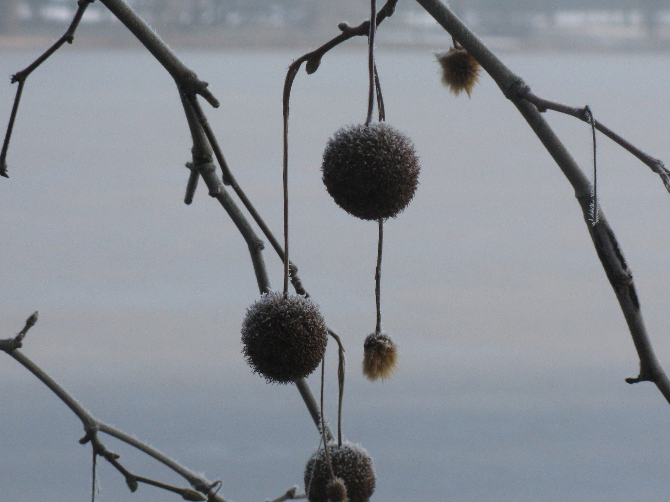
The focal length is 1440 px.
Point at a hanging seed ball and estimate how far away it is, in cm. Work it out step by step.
Position in the image: (370, 171)
Opposite edges: (333, 134), (407, 205)
Span in pixels = sqrt((407 - 333)^2 + (205 - 134)^2) = 103 px
Physical span: about 2.7 cm
Distance from the camera = focal length * physical span / span in pixels = 1440 * 2.7 / 103 = 37.7 cm
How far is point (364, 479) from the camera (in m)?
0.472
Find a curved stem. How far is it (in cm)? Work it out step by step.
Position in the image: (378, 278)
Opposite edges: (378, 333), (380, 219)
Span in pixels = sqrt((380 - 378)^2 + (333 - 219)^2) = 114 px
Physical span: about 3.1 cm
Distance from the camera = focal length * physical span / span in pixels = 1440 * 3.1 / 114 = 39.2 cm
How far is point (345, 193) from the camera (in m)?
0.379
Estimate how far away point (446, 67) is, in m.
0.449
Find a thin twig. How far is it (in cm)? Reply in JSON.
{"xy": [646, 160], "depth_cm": 34.2}
